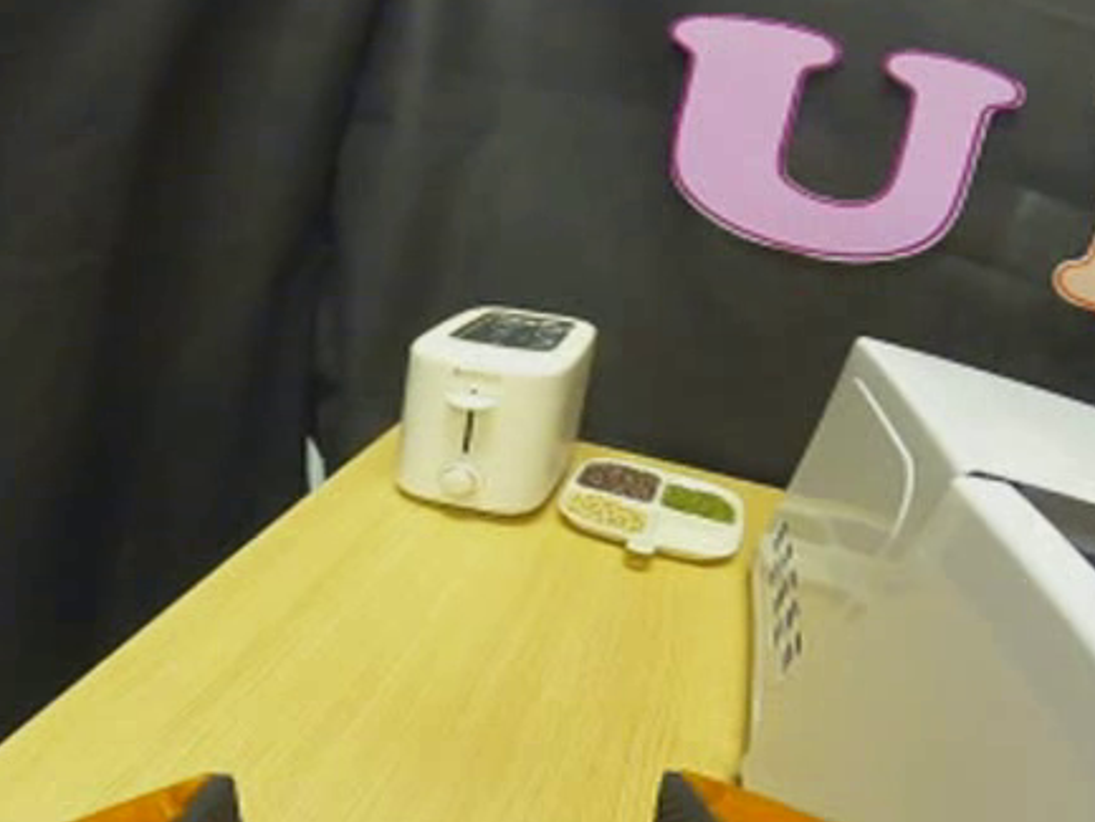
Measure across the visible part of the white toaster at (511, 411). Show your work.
Physical size ≈ 13.8 cm
Edge pixels: (406, 394), (578, 423)
Size in pixels = √((578 − 406)² + (423 − 394)²) = 174 px
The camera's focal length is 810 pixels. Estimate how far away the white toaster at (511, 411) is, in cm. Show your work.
Distance from the camera = focal length × physical size ÷ size in pixels = 810 × 13.8 ÷ 174 = 64.2 cm
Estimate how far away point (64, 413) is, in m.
0.62
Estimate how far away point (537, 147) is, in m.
0.71
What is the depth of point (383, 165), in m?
0.75
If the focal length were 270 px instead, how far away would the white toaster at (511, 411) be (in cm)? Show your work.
Distance from the camera = focal length × physical size ÷ size in pixels = 270 × 13.8 ÷ 174 = 21.4 cm
